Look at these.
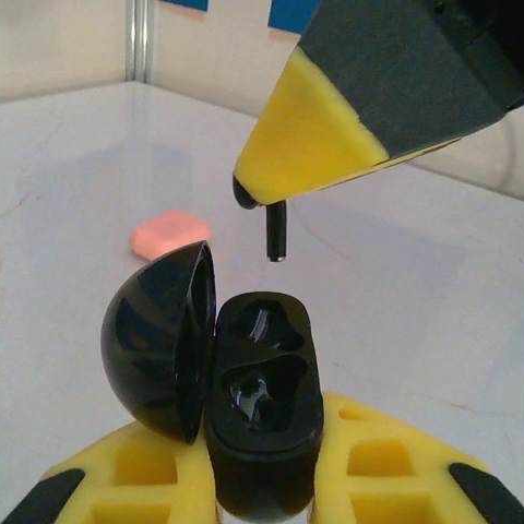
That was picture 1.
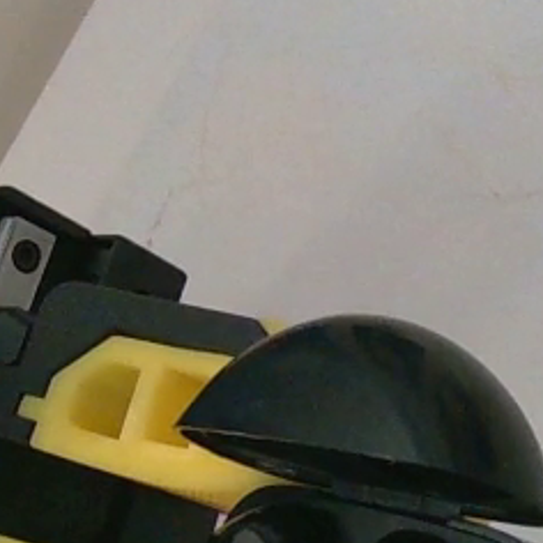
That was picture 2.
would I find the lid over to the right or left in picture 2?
Right.
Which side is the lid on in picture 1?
Left.
